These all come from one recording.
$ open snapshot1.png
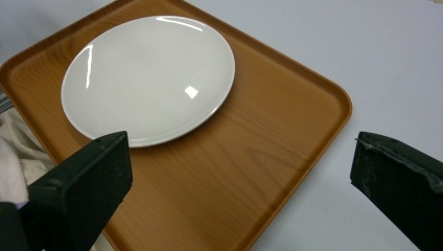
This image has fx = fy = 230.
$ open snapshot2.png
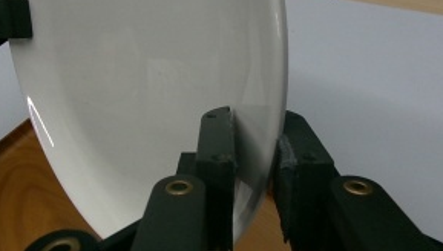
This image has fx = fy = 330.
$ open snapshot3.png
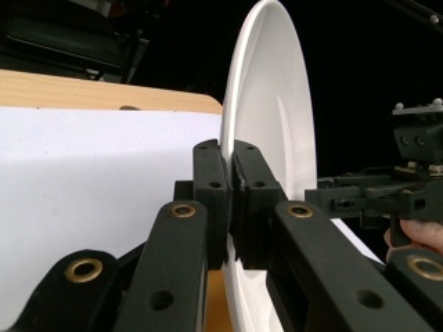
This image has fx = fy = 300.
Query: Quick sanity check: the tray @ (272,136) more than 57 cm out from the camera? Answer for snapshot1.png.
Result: no
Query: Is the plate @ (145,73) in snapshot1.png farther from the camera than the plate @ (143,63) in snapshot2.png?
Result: yes
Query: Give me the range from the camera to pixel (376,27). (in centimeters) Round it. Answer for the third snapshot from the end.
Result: 32
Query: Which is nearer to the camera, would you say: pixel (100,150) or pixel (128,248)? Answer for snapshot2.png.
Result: pixel (128,248)
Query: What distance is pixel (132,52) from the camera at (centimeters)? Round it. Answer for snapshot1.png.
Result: 30
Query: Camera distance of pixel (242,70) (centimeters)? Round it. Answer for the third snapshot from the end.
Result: 28
